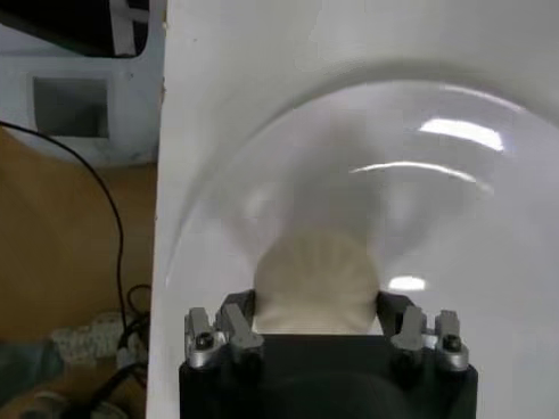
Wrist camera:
quick q: point (29, 224) under 1.5 m from the cam?
Options: Yes | No
Yes

At what distance from the camera does point (544, 296) appear?
Options: 0.051 m | 0.244 m | 0.086 m | 0.145 m
0.244 m

Is point (372, 381) at a shallower depth than point (111, 32)?
Options: No | Yes
Yes

How far does point (268, 70) lie from the point of view of this shot?
Options: 0.522 m | 0.264 m
0.264 m

Does point (202, 139) lie beyond 0.1 m of the camera?
Options: Yes | No
Yes

How far does point (299, 21) lie from the point of view of this shot?
Options: 0.105 m | 0.067 m | 0.165 m | 0.260 m
0.260 m

